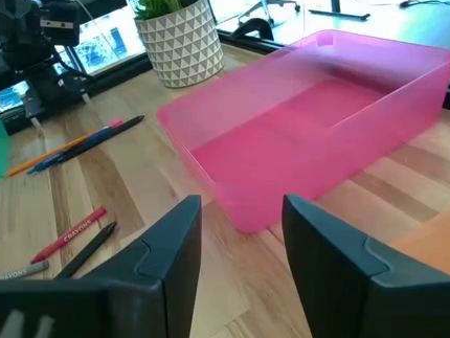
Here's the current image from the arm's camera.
Would a rightward sideways sweep of the gripper, in the camera's view, be the direction that could clip the red crayon? no
If the red crayon were pushed to the right in the image, would it end up nearer the photo's centre? yes
